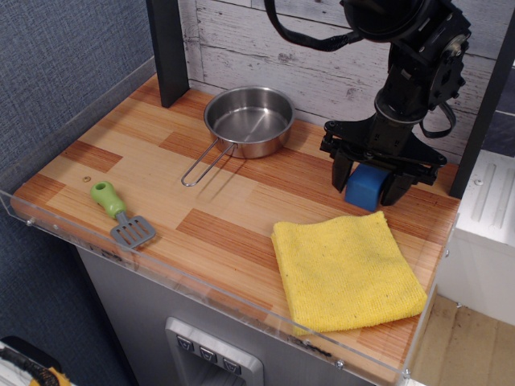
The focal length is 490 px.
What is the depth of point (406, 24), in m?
0.252
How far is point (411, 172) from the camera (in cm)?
41.0
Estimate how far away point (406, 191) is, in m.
0.425
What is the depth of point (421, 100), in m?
0.353
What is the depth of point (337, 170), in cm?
43.3
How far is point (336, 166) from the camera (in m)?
0.429
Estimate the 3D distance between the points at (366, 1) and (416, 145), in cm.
20.5
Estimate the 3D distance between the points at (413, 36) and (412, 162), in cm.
14.6
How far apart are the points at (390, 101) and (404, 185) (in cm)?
8.6
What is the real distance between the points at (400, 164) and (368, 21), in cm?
18.5
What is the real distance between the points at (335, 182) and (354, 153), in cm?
3.7
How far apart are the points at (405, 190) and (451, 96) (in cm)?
9.5
